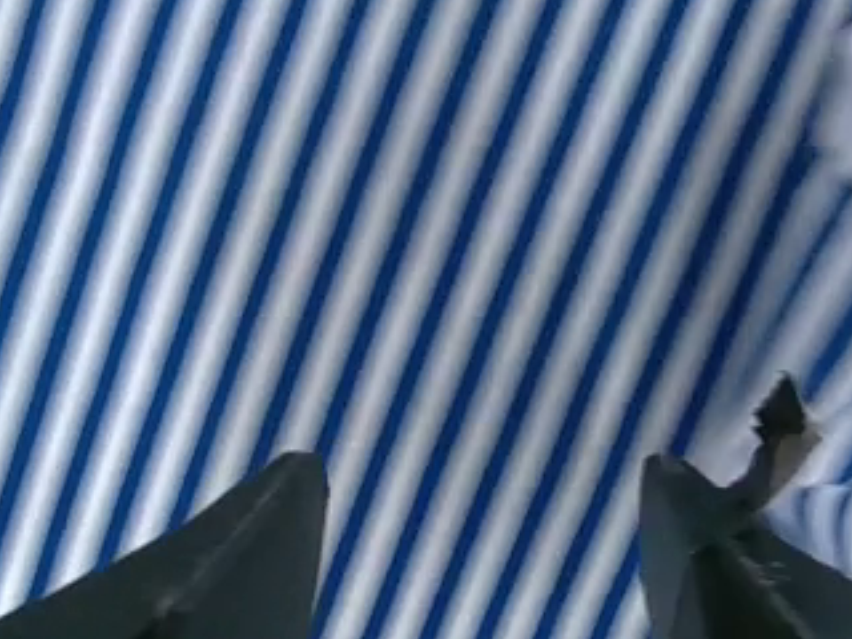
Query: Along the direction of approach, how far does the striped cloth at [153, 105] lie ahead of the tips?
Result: It's 58 mm.
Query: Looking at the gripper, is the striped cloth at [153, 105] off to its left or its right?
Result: Left!
